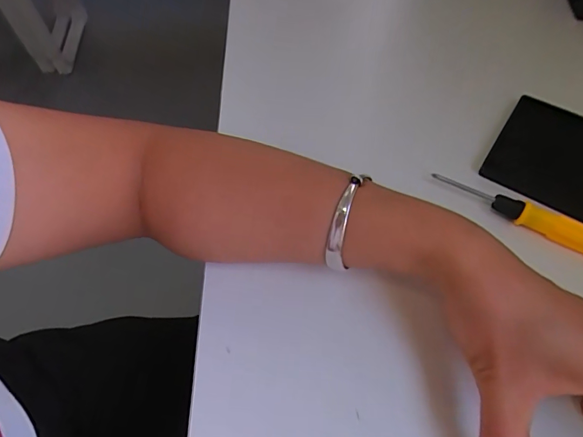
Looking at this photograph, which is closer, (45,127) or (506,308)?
(506,308)

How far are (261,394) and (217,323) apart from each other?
5.1cm

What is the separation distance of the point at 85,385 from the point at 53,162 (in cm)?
27.6

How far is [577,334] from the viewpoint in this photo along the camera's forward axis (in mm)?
192

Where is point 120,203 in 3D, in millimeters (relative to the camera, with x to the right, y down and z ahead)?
(-104, -9, 247)

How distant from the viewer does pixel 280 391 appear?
0.806 ft

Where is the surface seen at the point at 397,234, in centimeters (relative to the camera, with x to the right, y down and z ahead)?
(5.7, 0.9, 22.2)

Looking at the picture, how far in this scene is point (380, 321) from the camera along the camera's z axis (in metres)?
0.255

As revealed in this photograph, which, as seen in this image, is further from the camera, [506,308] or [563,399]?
[563,399]

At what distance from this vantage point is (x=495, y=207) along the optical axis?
30.1 cm

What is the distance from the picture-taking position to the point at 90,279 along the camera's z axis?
487 millimetres

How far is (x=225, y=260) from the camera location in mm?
273

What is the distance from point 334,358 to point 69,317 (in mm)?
389

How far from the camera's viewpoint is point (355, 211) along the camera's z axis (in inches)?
9.28

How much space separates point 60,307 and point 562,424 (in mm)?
506

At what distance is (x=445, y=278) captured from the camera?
218 mm

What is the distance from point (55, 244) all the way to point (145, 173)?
0.231 ft

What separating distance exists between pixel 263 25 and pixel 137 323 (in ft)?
1.236

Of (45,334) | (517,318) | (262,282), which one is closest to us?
(517,318)

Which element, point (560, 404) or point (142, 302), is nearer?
point (560, 404)

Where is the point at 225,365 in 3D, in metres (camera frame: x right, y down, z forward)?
(-0.041, 0.091, 0.252)

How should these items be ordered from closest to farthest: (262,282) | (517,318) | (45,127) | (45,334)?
(517,318) < (45,127) < (262,282) < (45,334)

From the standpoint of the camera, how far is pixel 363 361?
250 millimetres
